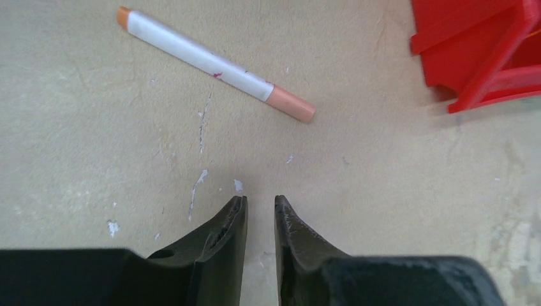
Comparing the white pen at [205, 60] with pixel [406, 150], the nearer to the camera is the white pen at [205, 60].
The distance between the lens and the red bin at [485, 51] is 163 mm.
The estimated depth of pixel [371, 284] from the camera is 31 mm.
The estimated distance from the white pen at [205, 60] to the red bin at [485, 51] is 167 mm.
In this image, the depth of pixel [381, 201] is roughly 198 mm.
The estimated depth of pixel [265, 102] from the camera is 173 mm.
The camera is separated from pixel [449, 18] by 178 mm.
